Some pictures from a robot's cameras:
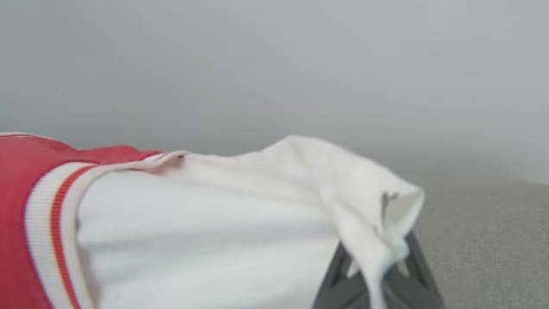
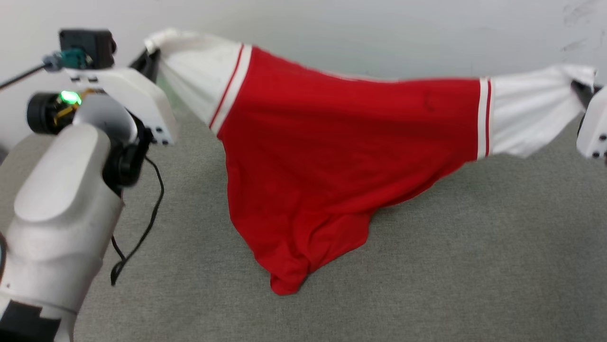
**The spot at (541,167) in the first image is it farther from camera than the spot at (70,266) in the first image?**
Yes

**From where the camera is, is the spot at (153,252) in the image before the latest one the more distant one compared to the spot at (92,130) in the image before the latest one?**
No

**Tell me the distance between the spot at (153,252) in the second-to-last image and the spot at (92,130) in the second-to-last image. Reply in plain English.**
Somewhere around 58.4 cm.

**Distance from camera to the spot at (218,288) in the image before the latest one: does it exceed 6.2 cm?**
Yes

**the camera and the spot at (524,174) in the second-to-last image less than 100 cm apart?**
Yes

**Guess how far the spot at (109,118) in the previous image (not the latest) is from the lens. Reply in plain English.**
Roughly 66.2 cm.

